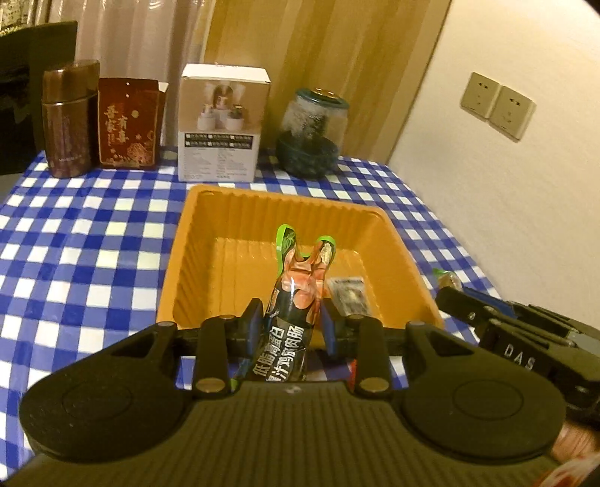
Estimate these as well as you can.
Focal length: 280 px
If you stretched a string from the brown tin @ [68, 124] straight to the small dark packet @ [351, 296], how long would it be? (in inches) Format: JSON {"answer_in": 19.7}
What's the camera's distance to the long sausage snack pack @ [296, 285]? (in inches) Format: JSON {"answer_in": 6.0}
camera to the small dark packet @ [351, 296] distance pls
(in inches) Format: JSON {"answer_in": 12.4}
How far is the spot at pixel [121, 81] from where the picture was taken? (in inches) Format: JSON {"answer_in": 12.8}
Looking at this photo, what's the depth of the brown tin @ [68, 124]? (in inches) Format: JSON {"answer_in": 12.4}
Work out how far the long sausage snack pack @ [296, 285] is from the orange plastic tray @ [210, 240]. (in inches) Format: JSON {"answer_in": 9.2}
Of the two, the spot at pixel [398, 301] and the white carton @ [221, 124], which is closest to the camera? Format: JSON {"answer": "spot at pixel [398, 301]"}
